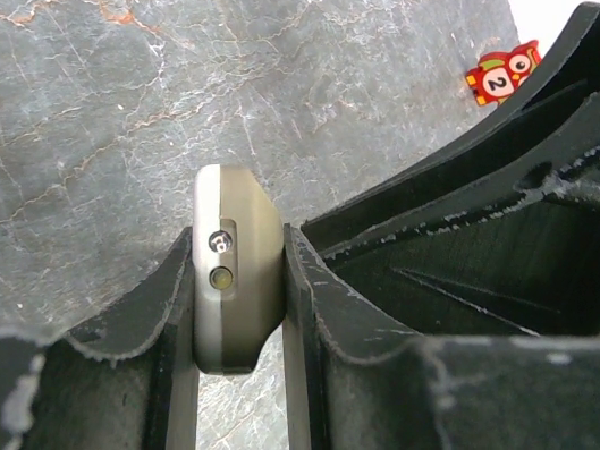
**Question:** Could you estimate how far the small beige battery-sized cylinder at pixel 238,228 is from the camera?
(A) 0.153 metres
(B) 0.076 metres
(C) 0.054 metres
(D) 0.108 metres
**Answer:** (D) 0.108 metres

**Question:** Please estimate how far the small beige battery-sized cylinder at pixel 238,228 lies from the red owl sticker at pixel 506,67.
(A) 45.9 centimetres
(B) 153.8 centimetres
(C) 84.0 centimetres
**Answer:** (A) 45.9 centimetres

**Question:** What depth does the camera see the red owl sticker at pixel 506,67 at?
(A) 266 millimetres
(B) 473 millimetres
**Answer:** (B) 473 millimetres

